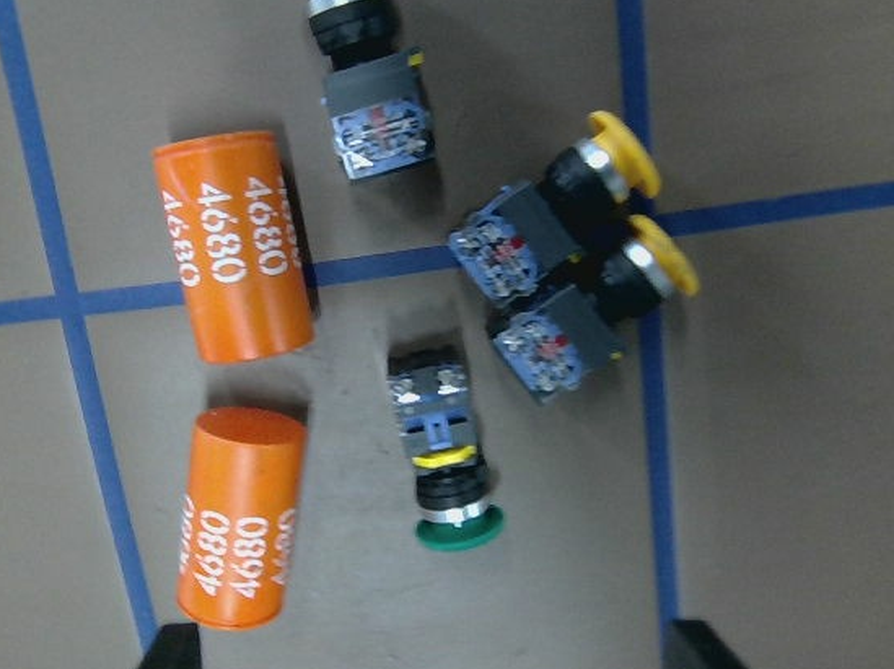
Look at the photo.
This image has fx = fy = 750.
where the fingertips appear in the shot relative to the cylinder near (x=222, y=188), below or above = below
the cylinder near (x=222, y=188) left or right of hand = left
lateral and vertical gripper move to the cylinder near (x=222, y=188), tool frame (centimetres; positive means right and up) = (-7, 11)
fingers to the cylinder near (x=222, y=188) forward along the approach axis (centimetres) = 11
